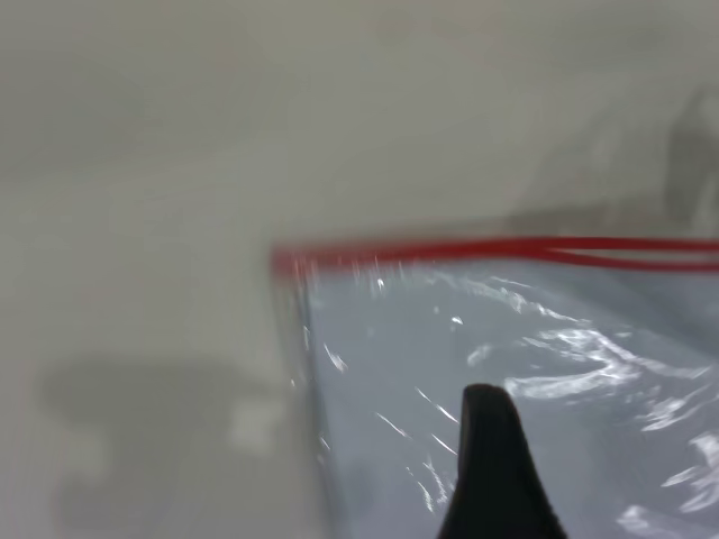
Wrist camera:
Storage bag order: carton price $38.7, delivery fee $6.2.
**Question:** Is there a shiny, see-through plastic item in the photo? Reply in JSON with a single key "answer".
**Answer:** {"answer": "yes"}

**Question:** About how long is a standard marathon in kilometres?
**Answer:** About 42.2 kilometres

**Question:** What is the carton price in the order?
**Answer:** The carton price is $38.7.

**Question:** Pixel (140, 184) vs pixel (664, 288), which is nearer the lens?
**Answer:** Pixel (140, 184)

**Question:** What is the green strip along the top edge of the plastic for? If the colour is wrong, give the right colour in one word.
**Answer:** Red

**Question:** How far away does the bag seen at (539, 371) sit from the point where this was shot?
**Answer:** 41.2 centimetres

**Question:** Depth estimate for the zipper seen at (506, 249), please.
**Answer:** 42.3 centimetres

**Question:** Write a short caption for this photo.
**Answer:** Gripper near a clear plastic bag

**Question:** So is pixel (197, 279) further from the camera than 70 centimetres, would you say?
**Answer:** No

